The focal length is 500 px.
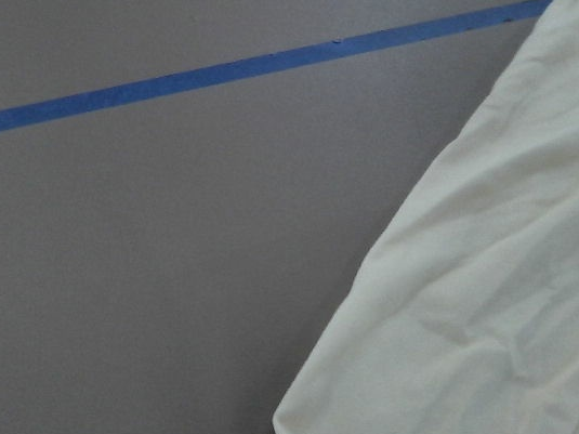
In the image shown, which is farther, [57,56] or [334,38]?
[334,38]

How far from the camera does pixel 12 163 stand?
19.7cm

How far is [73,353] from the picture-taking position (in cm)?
17.3

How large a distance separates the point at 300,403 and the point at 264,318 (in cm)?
3.3

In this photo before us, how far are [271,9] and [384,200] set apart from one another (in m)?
0.11

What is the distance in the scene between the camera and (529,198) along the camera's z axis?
20.9 centimetres

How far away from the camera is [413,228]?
0.20 meters

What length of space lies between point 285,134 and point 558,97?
0.409 feet

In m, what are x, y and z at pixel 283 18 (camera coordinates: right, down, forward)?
(-0.003, -0.092, 0.239)

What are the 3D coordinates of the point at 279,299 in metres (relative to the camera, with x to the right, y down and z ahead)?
(-0.004, 0.031, 0.189)

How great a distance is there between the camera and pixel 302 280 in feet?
0.63

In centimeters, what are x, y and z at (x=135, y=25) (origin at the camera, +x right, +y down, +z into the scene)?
(-7.0, -8.7, 22.9)

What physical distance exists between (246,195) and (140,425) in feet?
0.31

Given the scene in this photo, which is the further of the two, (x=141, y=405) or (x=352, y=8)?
(x=352, y=8)

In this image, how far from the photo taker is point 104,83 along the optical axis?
0.21 m

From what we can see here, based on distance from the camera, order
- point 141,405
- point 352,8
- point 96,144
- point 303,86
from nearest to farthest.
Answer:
point 141,405 → point 96,144 → point 303,86 → point 352,8

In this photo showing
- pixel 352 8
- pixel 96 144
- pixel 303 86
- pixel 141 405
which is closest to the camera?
pixel 141 405

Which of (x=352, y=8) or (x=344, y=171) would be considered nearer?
(x=344, y=171)

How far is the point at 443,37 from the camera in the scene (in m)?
0.24

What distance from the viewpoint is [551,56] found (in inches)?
9.42

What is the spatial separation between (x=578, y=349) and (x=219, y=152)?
158 millimetres

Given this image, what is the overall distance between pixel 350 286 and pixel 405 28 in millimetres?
130

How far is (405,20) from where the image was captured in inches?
9.72
